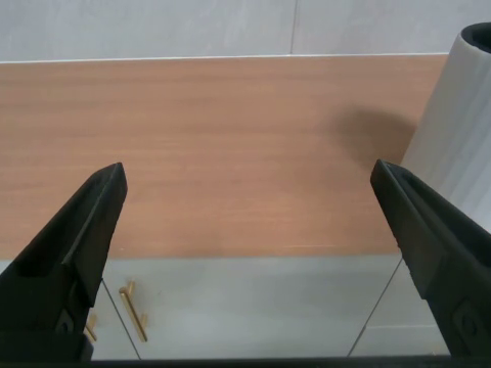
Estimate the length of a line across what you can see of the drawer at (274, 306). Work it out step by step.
Physical size ≈ 36.3 cm
Endpoints: (117, 310), (373, 305)
Size in the image = √((373 − 117)² + (310 − 305)²) = 256 px
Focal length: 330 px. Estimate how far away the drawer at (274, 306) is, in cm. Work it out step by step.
Distance from the camera = focal length × physical size / size in the image = 330 × 36.3 / 256 = 46.8 cm
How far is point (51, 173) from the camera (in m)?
0.457
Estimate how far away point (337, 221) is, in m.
0.388
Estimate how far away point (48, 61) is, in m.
0.773
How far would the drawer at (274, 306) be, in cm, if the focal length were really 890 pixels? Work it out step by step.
Distance from the camera = focal length × physical size / size in the image = 890 × 36.3 / 256 = 126.2 cm
